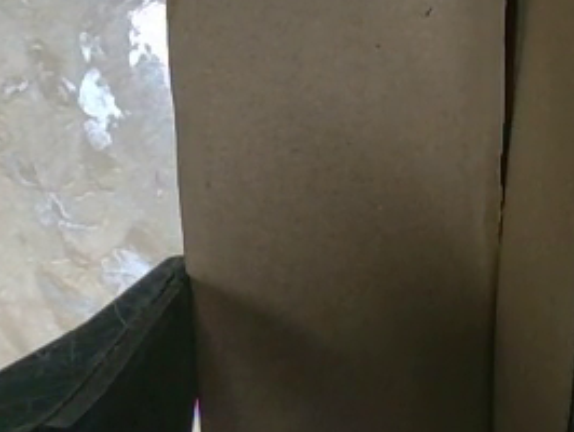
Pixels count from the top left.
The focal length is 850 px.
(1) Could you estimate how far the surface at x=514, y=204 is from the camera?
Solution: Approx. 11.8cm.
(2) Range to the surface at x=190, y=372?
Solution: Approx. 13.6cm.
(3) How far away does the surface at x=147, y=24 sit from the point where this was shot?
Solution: Approx. 21.8cm.
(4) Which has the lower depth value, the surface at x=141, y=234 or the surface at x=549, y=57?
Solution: The surface at x=549, y=57.
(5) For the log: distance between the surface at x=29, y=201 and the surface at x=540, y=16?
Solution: Approx. 16.9cm.
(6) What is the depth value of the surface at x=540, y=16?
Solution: Approx. 10.2cm.
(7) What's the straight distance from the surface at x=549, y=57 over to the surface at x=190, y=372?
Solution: Approx. 7.3cm.
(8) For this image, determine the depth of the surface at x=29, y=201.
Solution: Approx. 23.7cm.
